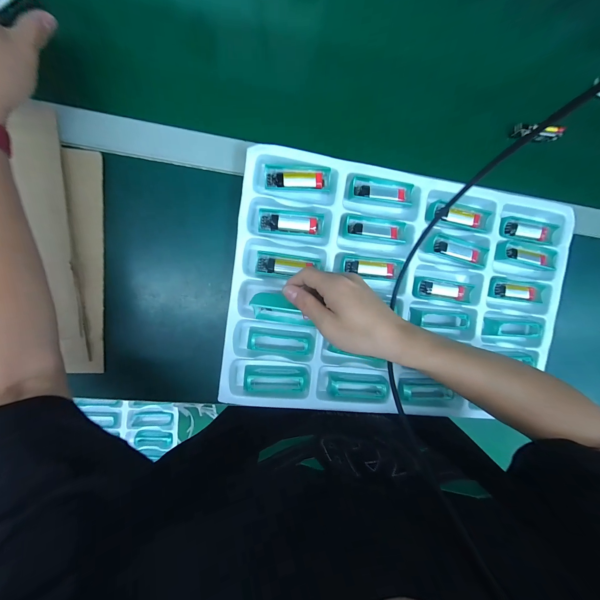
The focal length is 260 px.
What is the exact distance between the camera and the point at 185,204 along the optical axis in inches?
12.94

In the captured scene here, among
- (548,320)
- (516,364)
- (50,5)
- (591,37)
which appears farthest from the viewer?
(50,5)

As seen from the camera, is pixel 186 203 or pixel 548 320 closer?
pixel 186 203

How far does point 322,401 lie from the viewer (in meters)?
0.350

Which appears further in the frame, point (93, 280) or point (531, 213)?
point (531, 213)

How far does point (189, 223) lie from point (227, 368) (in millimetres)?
187

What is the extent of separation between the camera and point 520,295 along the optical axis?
386 mm

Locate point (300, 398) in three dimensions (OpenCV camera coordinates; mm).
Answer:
(1, 130, 346)

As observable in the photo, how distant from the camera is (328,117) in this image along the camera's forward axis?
0.873m

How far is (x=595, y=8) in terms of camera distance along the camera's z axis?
423mm

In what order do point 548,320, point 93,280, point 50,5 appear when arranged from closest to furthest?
point 93,280 → point 548,320 → point 50,5

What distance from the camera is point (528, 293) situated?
0.377 metres

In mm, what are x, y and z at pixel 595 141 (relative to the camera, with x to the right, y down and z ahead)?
(501, -269, 446)

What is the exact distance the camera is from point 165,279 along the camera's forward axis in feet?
1.080

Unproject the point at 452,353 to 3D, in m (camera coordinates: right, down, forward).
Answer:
(0.157, 0.055, 0.270)

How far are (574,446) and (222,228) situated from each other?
42.3 centimetres

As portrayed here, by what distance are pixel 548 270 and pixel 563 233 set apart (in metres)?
0.052

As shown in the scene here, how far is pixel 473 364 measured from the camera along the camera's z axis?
0.269 m

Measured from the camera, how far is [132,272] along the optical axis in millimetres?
324

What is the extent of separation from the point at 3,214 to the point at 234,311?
214 mm

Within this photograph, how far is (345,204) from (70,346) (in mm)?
376

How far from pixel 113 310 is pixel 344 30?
90.6 centimetres

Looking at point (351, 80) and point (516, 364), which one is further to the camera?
point (351, 80)
